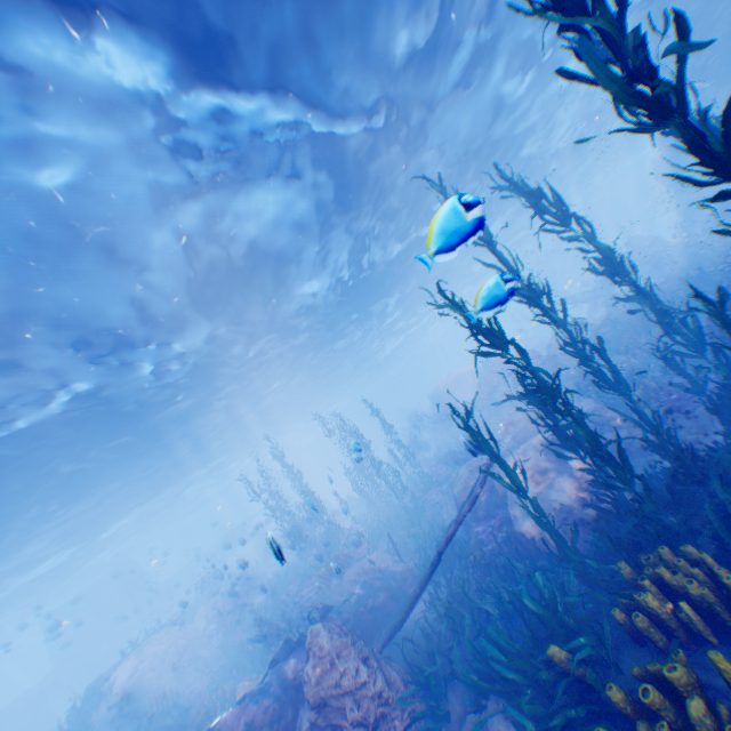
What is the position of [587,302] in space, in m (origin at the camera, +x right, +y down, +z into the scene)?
(18.17, -5.18, 29.89)

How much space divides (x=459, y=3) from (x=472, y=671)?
1611cm

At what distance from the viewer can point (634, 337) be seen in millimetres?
15141

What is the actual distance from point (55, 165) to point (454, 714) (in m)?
13.1

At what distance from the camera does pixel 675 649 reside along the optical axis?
376cm

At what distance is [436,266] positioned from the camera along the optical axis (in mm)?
30219

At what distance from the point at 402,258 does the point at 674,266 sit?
612 inches

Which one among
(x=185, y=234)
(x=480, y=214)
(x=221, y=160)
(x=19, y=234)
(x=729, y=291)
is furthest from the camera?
(x=729, y=291)

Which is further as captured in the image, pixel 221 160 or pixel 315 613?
pixel 315 613

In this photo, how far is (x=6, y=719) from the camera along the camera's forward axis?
31781 millimetres

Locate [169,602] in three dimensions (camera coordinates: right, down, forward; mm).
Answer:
(-21521, 26039, 40156)

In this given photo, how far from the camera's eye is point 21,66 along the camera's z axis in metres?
5.95

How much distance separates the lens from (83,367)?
1295 cm

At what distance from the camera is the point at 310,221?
14219 mm

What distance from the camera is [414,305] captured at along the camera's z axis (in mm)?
36344

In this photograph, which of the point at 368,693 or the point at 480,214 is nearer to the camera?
the point at 480,214

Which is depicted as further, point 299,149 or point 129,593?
point 129,593

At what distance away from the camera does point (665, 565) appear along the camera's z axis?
4.56m

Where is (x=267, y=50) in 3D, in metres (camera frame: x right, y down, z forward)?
(-2.17, -6.99, 8.12)

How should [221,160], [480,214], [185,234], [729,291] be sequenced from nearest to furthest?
[480,214], [221,160], [185,234], [729,291]

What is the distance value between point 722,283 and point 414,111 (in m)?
12.5

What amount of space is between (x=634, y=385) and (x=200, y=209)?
15361 mm

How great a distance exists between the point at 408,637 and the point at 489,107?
19148mm
